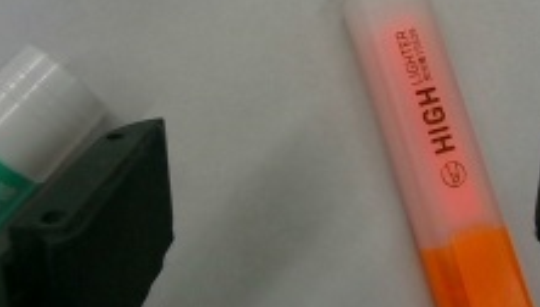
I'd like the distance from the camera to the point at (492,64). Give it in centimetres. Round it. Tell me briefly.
It's 16 cm away.
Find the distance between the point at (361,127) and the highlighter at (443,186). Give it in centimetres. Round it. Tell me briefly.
Just about 3 cm.
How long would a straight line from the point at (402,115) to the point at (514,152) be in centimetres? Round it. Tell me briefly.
Around 4 cm.
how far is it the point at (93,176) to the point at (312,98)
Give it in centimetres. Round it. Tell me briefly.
Somewhere around 9 cm.
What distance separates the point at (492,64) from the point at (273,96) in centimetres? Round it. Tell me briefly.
About 7 cm, straight-line.
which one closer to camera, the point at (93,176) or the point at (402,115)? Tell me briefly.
The point at (93,176) is closer to the camera.
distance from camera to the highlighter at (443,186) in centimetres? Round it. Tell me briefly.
Estimated at 14 cm.
